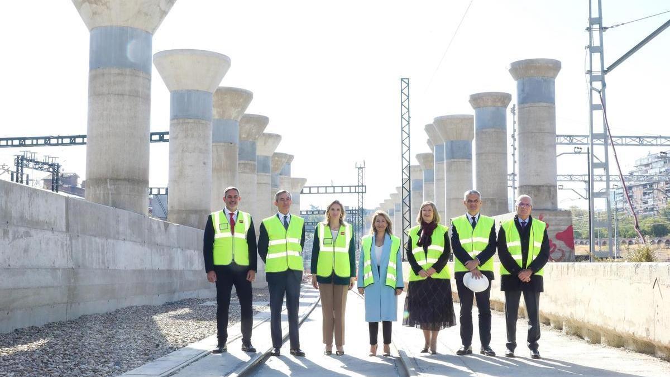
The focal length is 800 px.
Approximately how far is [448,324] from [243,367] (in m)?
2.47

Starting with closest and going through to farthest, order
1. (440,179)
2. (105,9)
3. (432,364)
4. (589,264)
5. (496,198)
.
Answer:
(432,364), (589,264), (105,9), (496,198), (440,179)

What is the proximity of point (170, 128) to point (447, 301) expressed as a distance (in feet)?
71.1

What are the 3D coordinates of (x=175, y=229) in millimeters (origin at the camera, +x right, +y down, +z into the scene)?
(-4353, 1113, 21969)

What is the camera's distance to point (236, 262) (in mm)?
9055

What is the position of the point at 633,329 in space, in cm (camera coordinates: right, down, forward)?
(324, 154, 874)

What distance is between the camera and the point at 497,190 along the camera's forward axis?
35500 millimetres

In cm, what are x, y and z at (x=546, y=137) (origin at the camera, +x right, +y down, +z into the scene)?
(757, -182, 2883)

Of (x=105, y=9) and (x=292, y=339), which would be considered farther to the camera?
(x=105, y=9)

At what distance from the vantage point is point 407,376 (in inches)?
297

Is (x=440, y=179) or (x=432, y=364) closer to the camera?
(x=432, y=364)

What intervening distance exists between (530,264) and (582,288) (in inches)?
86.8

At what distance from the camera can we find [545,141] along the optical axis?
2875 centimetres

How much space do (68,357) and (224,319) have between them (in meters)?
1.71

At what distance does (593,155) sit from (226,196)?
1494cm

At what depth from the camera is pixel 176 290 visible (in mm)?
21656

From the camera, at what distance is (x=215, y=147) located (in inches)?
1398

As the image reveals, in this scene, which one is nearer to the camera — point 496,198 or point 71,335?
point 71,335

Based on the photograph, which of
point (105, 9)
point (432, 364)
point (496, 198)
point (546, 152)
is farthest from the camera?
point (496, 198)

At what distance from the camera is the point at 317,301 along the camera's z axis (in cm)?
2605

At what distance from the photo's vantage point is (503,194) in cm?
3562

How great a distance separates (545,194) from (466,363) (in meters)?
21.2

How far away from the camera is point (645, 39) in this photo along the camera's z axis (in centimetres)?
1539
